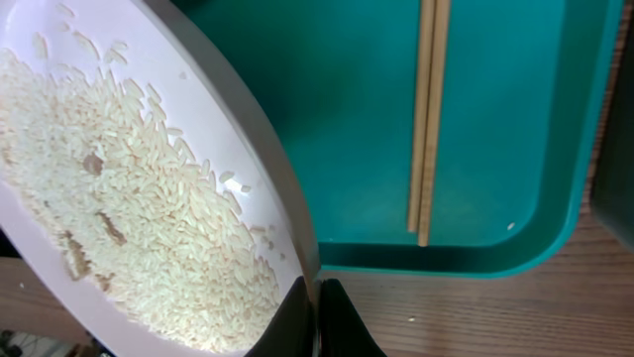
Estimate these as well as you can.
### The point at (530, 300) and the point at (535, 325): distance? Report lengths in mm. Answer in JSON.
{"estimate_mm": 24}

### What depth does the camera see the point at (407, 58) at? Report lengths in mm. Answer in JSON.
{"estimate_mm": 177}

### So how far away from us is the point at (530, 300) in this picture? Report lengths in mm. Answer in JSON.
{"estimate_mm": 223}

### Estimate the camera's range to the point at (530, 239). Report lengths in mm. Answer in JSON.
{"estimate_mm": 196}

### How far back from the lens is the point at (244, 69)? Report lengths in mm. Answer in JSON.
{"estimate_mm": 207}

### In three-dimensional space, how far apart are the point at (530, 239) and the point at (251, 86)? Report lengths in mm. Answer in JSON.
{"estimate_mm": 201}

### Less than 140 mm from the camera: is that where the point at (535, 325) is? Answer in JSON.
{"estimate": false}

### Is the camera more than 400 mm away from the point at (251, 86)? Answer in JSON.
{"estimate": false}

